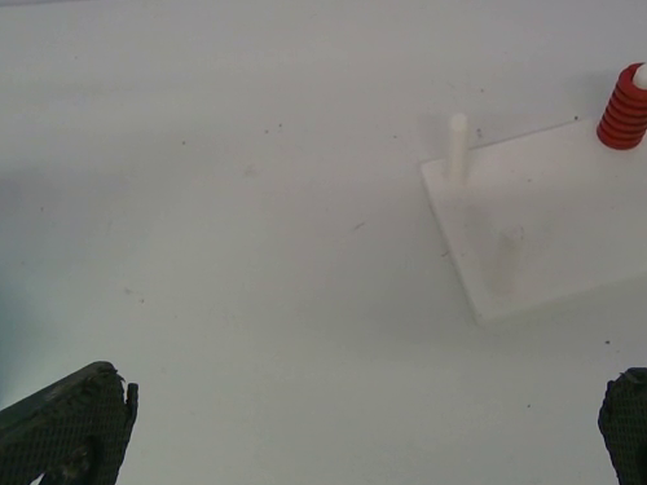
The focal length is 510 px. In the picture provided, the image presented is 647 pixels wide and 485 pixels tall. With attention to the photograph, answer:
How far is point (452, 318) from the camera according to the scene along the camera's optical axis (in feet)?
1.03

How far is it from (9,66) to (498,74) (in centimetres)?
47.6

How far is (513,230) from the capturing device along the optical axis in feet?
1.05

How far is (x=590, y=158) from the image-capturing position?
334mm

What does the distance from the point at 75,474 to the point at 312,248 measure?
0.894 feet

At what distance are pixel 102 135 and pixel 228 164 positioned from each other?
0.415ft

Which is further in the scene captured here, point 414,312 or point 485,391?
point 414,312

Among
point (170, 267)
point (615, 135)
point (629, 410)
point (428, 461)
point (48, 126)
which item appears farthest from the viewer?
point (48, 126)

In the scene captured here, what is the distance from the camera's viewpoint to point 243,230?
0.37 metres

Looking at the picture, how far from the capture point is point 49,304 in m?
0.37

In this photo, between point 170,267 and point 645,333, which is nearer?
point 645,333

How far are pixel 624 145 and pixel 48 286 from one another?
0.42 metres

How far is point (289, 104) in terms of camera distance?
0.43 m

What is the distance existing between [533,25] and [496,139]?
0.14 m

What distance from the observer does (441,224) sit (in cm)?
33.3

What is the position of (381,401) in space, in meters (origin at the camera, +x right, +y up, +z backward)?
(0.034, -0.093, -0.298)

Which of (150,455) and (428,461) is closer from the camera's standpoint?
(428,461)

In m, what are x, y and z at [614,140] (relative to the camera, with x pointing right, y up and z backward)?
(0.198, 0.070, -0.328)

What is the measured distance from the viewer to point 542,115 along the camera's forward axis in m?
0.38

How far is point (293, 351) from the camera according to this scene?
322 mm

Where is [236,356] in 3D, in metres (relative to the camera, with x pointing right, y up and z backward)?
(-0.054, -0.071, -0.327)

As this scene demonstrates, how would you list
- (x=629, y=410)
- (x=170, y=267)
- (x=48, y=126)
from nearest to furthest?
(x=629, y=410), (x=170, y=267), (x=48, y=126)

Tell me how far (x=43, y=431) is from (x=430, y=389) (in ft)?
0.82
